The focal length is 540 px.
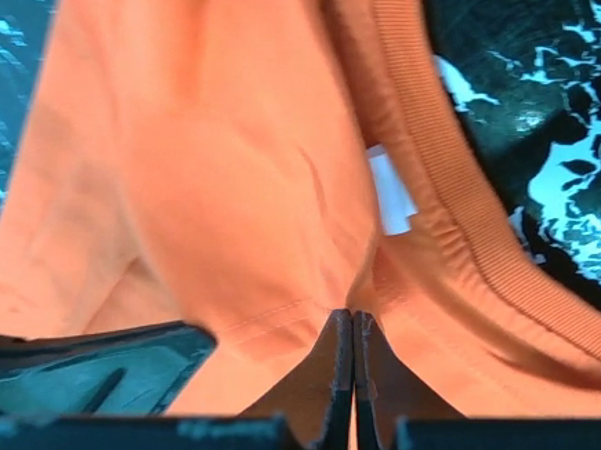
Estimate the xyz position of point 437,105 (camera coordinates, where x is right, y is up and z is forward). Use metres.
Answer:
(0.038, 0.033, 0.150)

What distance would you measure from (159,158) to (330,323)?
0.414ft

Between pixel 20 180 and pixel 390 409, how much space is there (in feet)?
1.096

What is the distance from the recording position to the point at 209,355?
0.230 m

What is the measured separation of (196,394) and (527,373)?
17.5 cm

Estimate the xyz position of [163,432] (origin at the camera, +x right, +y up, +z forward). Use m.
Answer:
(-0.009, -0.013, 0.034)

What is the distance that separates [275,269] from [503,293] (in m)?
0.092

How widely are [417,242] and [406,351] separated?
0.168ft

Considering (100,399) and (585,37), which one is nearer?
(585,37)

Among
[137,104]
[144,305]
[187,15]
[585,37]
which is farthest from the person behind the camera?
[144,305]

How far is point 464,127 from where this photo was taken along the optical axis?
0.497 ft

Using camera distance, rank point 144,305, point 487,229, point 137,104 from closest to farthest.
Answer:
point 487,229 → point 137,104 → point 144,305

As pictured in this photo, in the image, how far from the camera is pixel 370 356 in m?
0.105

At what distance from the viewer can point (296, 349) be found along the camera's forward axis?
22.4 centimetres

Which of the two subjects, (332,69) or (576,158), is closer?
(576,158)

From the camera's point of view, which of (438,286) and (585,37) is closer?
(585,37)

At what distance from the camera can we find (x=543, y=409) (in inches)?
6.52

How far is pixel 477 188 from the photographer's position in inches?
6.03

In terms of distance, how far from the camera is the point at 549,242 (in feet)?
0.492

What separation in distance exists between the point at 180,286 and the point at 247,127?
0.288ft

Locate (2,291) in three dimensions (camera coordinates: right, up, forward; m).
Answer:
(-0.265, -0.061, 0.509)

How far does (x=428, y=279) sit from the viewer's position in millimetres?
175

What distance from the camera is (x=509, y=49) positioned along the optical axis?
0.134m
